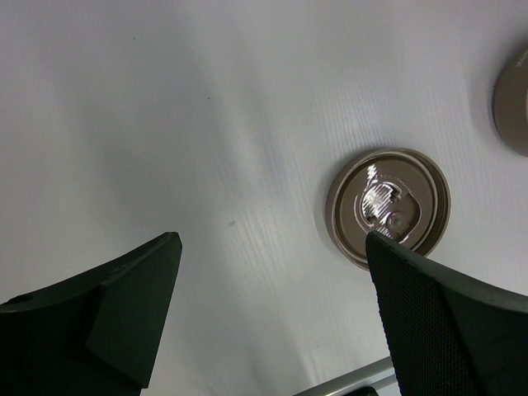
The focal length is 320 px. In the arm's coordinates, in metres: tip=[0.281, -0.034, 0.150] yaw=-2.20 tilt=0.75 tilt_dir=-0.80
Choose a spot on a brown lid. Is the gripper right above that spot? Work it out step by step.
Brown lid: at (510, 110)
Going straight down, the gripper lands at: (247, 200)
Gap right in the picture: about 0.233 m
Gap up in the picture: about 0.077 m
Picture right, in the arm's axes = (cos(yaw), sin(yaw)) = (cos(-2.20), sin(-2.20)) = (-0.589, -0.808)
Picture up, in the arm's axes = (-sin(yaw), cos(yaw)) = (0.808, -0.589)
Move = gap right * picture right + gap up * picture up = 0.233 * (-0.589, -0.808) + 0.077 * (0.808, -0.589) = (-0.075, -0.234) m
New position = tip + move = (0.281, -0.034) + (-0.075, -0.234) = (0.206, -0.268) m
Distance to move = sqrt((-0.075)^2 + (-0.234)^2) = 0.246 m
Lined up (within 0.02 m)? 0.246 >= 0.02, so no
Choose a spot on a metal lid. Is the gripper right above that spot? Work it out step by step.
Metal lid: at (391, 193)
Going straight down, the gripper lands at: (247, 200)
Gap right in the picture: about 0.133 m
Gap up in the picture: about 0.003 m
Picture right, in the arm's axes = (cos(yaw), sin(yaw)) = (cos(-2.20), sin(-2.20)) = (-0.589, -0.808)
Picture up, in the arm's axes = (-sin(yaw), cos(yaw)) = (0.808, -0.589)
Move = gap right * picture right + gap up * picture up = 0.133 * (-0.589, -0.808) + 0.003 * (0.808, -0.589) = (-0.076, -0.109) m
New position = tip + move = (0.281, -0.034) + (-0.076, -0.109) = (0.205, -0.143) m
Distance to move = sqrt((-0.076)^2 + (-0.109)^2) = 0.133 m
Lined up (within 0.02 m)? 0.133 >= 0.02, so no
